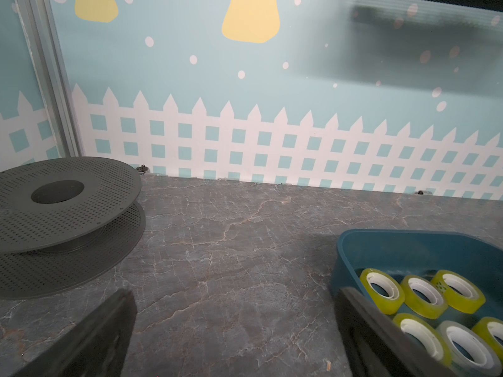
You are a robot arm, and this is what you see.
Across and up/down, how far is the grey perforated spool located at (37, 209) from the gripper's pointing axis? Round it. 22 centimeters left / 5 centimeters down
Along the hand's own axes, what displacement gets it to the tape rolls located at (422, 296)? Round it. 26 centimeters right / 17 centimeters down / 12 centimeters forward
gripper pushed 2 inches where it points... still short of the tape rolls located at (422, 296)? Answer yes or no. Yes
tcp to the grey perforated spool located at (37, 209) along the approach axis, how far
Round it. Around 14 centimeters
